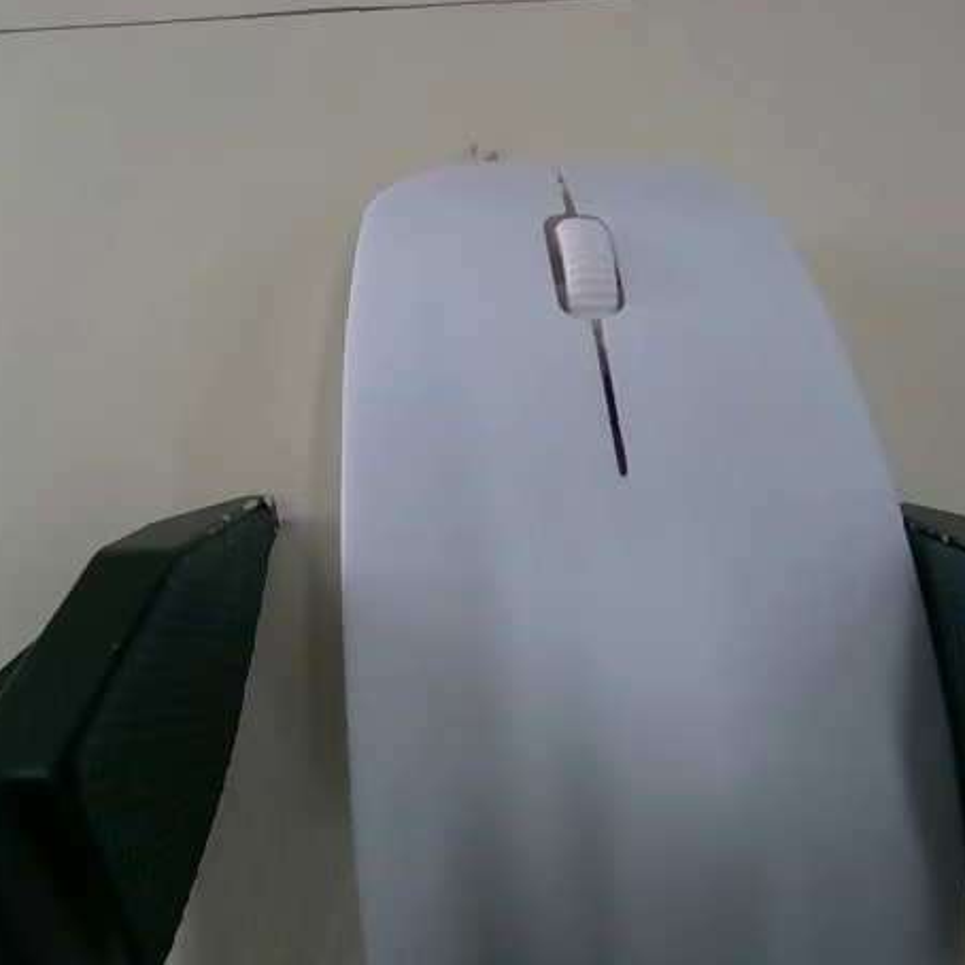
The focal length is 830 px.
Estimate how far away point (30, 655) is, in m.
0.07
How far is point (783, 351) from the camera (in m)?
0.10
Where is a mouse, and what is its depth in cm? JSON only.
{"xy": [649, 732], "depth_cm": 7.6}
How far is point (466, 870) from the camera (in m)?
0.07
